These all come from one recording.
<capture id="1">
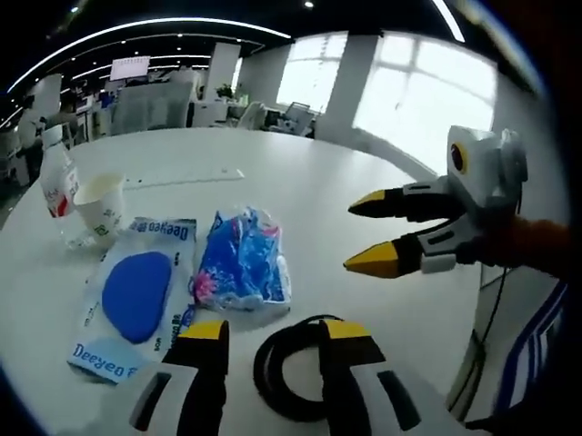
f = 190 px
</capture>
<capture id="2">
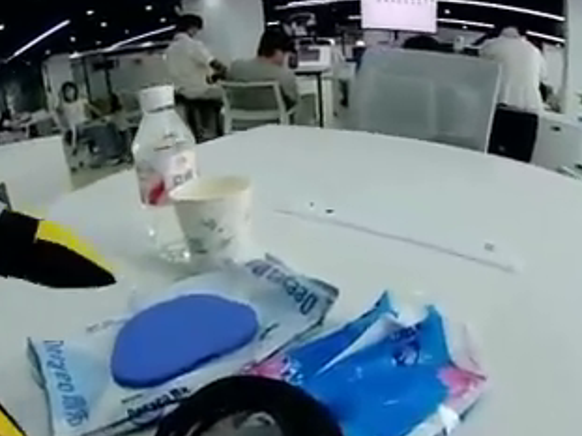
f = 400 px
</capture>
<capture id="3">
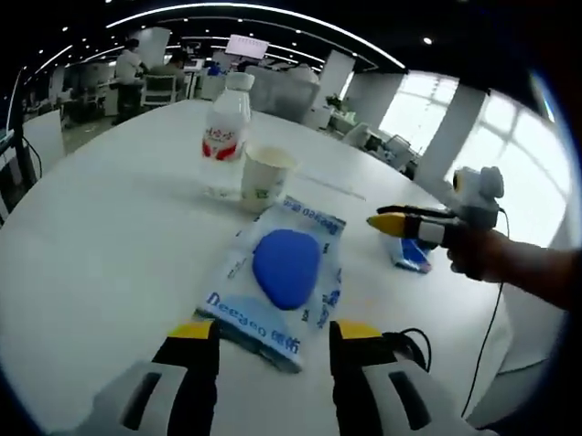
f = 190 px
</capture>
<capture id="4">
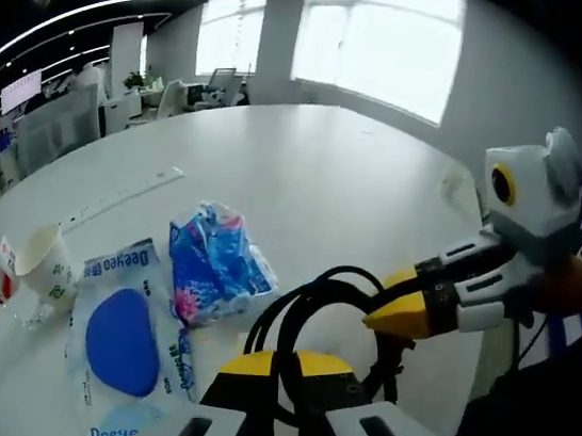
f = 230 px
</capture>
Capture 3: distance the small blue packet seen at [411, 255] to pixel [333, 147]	431 millimeters
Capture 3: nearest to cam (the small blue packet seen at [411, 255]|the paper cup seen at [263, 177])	the paper cup
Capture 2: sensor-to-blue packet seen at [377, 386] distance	209 millimeters
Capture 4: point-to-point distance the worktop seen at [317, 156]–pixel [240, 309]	394 millimeters
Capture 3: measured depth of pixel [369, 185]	469 millimeters
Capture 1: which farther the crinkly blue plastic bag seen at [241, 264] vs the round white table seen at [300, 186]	the round white table
